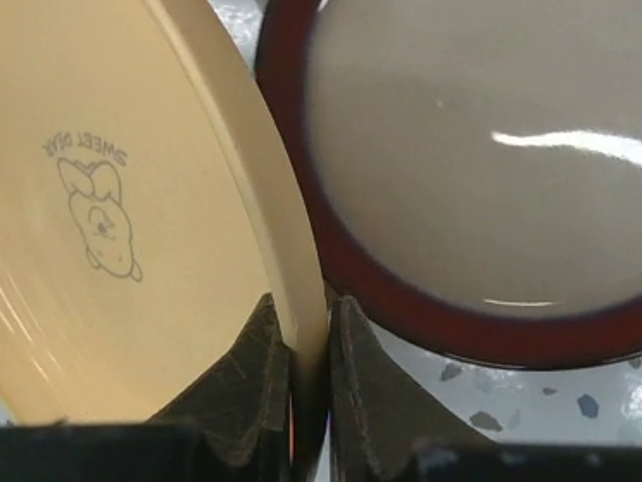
Measured from the camera, pixel column 560, row 6 is 23.1 cm away.
The camera depth at pixel column 75, row 133 is 18.1 cm.
From the lens, pixel column 49, row 356 is about 23.3 cm away.
The picture puts pixel column 513, row 9 at a depth of 23.7 cm.
